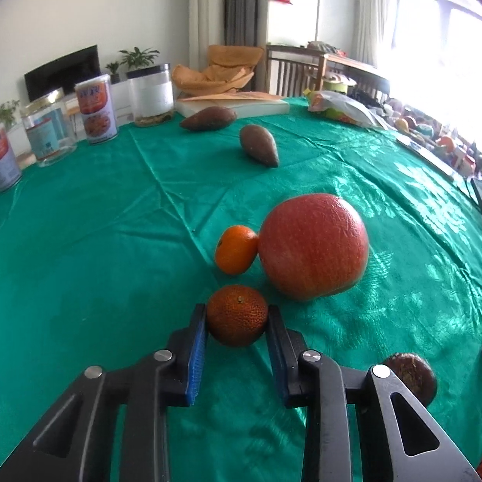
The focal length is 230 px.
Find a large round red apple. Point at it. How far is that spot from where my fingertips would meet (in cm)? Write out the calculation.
Where the fingertips would meet: at (234, 312), depth ≈ 13.1 cm
Large round red apple: at (312, 238), depth ≈ 10.6 cm
Forward = object depth − fingertip depth = 10.6 − 13.1 = -2.5 cm
Right of the fingertips ≈ 3.7 cm
Down from the fingertips ≈ -4.1 cm
Total distance = √(forward² + right² + down²) = √((-2.5)² + 3.7² + (-4.1)²) = 6.1 cm
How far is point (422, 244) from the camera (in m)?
0.184
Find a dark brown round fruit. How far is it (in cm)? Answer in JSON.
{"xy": [409, 367], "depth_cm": 8.9}
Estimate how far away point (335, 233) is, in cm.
10.4
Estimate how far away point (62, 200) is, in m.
0.221
